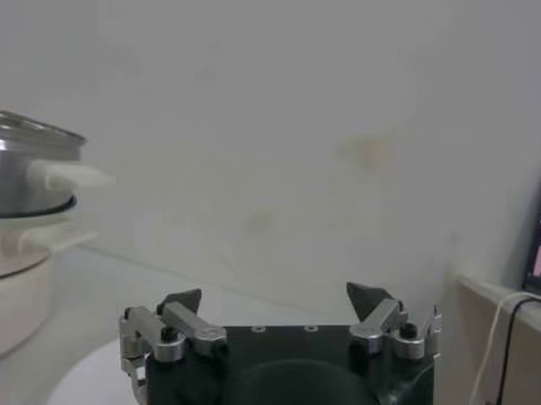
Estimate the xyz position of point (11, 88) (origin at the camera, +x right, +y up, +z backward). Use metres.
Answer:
(-0.461, 0.203, -0.634)

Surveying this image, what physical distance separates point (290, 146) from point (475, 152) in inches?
13.18

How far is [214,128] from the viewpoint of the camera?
648mm

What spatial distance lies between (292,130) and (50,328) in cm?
46.8

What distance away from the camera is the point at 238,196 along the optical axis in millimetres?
660

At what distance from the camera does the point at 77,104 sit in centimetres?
64.0

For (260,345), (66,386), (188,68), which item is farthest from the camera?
(188,68)

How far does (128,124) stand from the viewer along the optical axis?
64.5 cm

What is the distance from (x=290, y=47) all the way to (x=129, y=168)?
356 millimetres

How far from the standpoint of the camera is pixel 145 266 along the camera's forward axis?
0.664m

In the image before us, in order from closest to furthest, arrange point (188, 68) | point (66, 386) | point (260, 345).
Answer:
point (260, 345), point (66, 386), point (188, 68)

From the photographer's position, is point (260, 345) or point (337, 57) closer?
point (260, 345)

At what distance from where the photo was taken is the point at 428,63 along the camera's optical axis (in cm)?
64.8

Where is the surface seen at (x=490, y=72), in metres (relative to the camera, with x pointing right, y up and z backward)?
(0.389, 0.230, -0.653)

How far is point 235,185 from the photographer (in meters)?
0.658

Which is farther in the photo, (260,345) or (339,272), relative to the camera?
(339,272)

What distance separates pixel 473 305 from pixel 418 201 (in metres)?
0.199

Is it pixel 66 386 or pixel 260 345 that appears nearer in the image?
pixel 260 345

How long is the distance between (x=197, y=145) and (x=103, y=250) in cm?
26.0

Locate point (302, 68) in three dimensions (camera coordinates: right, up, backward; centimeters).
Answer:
(5.5, 23.4, -64.2)

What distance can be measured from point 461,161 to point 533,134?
0.453ft

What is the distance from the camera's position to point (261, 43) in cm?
63.6

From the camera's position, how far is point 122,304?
506 millimetres
